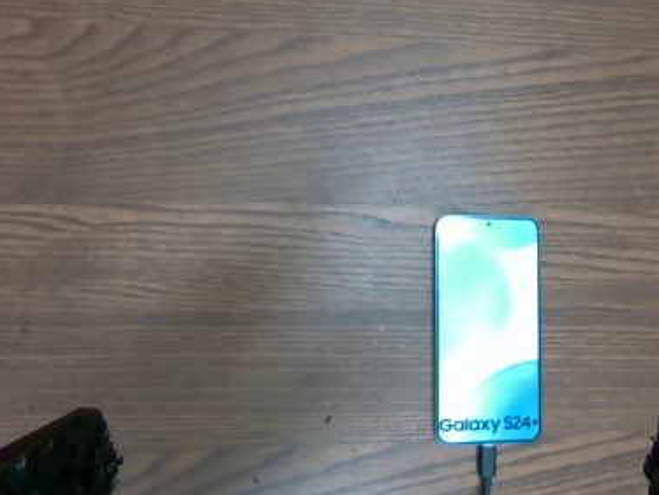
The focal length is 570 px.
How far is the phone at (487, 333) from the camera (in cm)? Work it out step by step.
True size ≈ 15.7 cm
Edges: (487, 215), (487, 443)
Apparent size = 443 − 215 = 228 px
Distance = focal length × true size ÷ apparent size = 570 × 15.7 ÷ 228 = 39.2 cm
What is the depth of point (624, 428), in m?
0.419
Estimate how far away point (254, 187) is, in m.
0.389
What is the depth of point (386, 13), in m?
0.408
